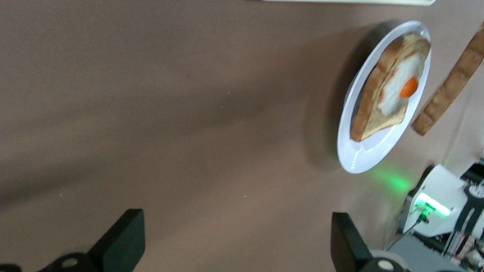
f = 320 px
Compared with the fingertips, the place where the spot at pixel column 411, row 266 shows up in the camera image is lower.
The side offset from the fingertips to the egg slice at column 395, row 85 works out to 18.0 cm right.
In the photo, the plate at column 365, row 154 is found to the right of the gripper.
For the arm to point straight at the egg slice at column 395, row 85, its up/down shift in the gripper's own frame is 7.0 cm up.
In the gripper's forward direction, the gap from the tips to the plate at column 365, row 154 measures 29.2 cm.
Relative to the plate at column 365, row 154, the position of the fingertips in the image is lower.
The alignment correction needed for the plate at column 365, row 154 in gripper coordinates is 16.4 cm right and 3.0 cm down.
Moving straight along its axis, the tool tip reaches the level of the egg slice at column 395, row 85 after 23.5 cm.
